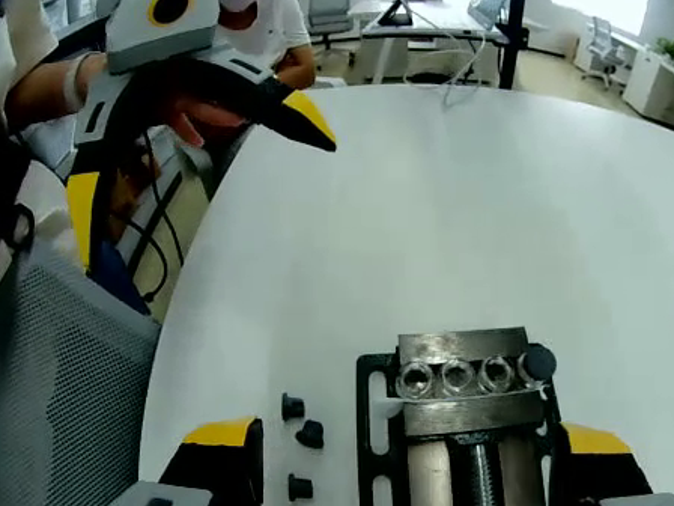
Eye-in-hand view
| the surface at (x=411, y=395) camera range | 14.5 cm |
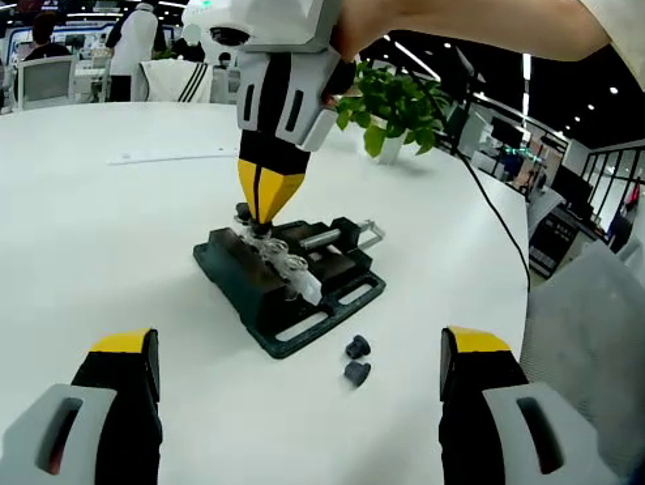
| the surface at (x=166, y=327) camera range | 17.4 cm |
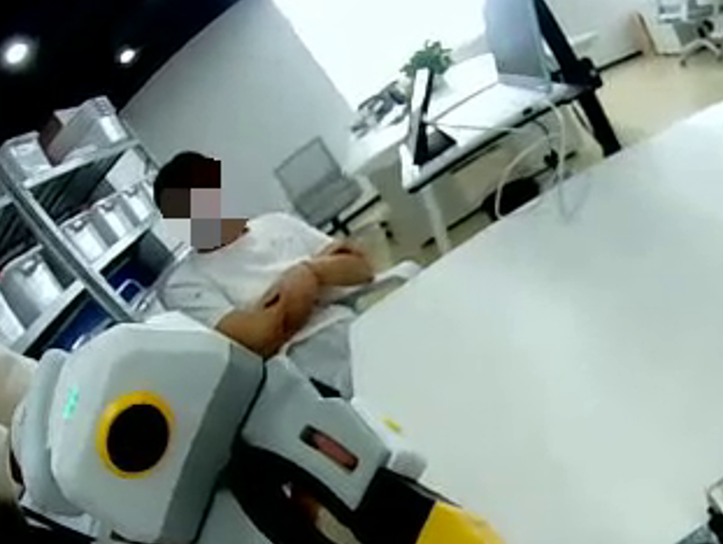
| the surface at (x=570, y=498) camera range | 24.9 cm |
